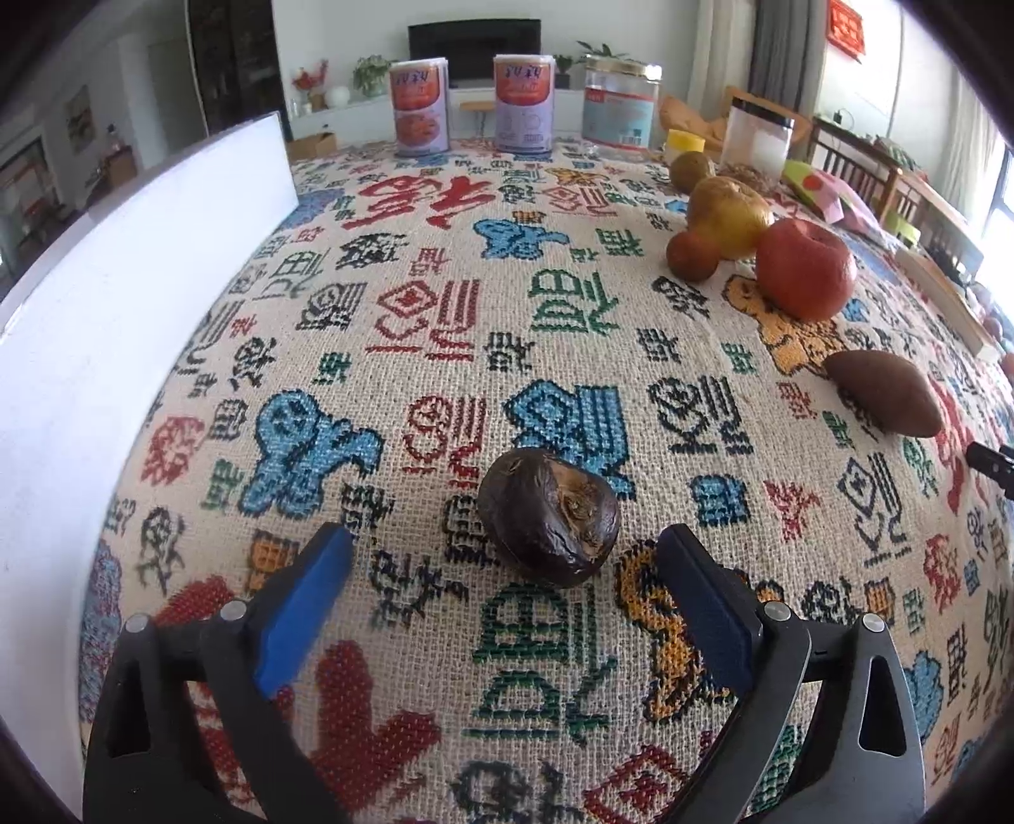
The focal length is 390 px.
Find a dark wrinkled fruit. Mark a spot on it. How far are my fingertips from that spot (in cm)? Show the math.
Where the fingertips would meet: at (500, 521), depth ≈ 13.1 cm
Dark wrinkled fruit: at (551, 516), depth ≈ 9.0 cm
Forward = object depth − fingertip depth = 9.0 − 13.1 = -4.1 cm
Right of the fingertips ≈ 1.2 cm
Down from the fingertips ≈ -1.2 cm
Distance = √(forward² + right² + down²) = √((-4.1)² + 1.2² + (-1.2)²) = 4.4 cm
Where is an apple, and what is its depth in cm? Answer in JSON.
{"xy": [804, 267], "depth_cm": 15.8}
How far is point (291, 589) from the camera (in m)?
0.07
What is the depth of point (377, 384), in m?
0.15
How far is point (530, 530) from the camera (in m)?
0.09
